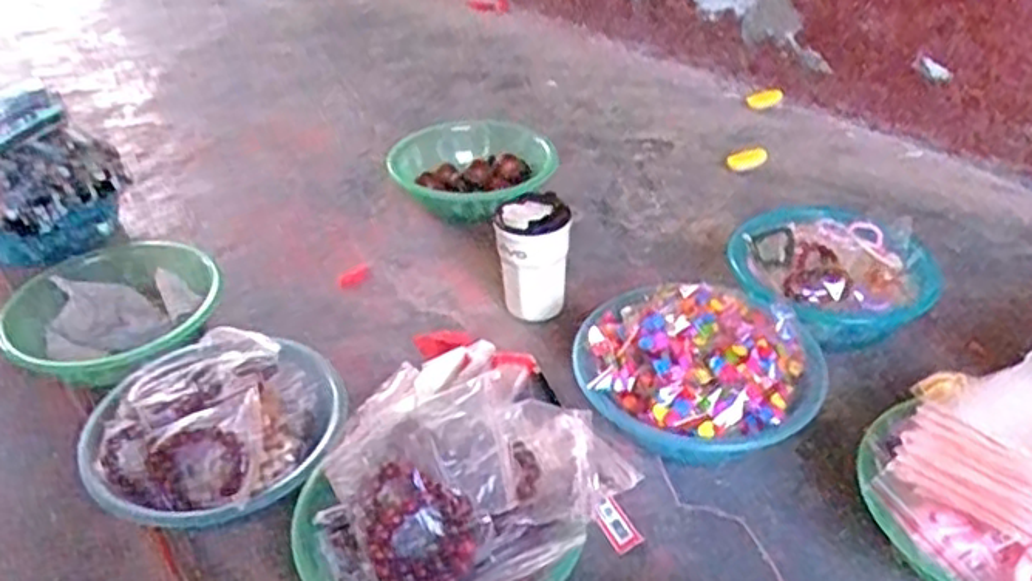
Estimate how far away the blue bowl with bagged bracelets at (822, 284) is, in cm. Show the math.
Endpoints: (732, 273), (942, 273)
Physical size: about 24.5 cm
Apparent size = 942 - 732 = 210 px
Focal length: about 860 px
Depth = focal length * physical size / apparent size = 860 * 24.5 / 210 = 100.3 cm
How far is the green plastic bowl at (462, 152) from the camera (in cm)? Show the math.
Endpoints: (384, 164), (559, 164)
Physical size: about 25.4 cm
Apparent size = 559 - 384 = 175 px
Depth = focal length * physical size / apparent size = 860 * 25.4 / 175 = 124.8 cm
